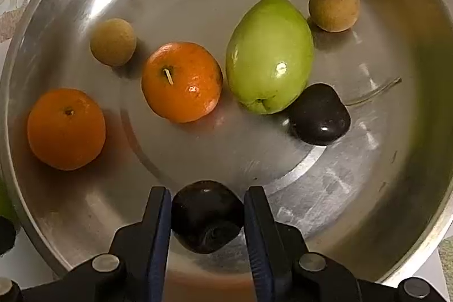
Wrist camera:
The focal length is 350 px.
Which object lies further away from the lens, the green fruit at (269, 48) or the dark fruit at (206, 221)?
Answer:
green fruit
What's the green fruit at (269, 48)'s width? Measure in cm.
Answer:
4.4
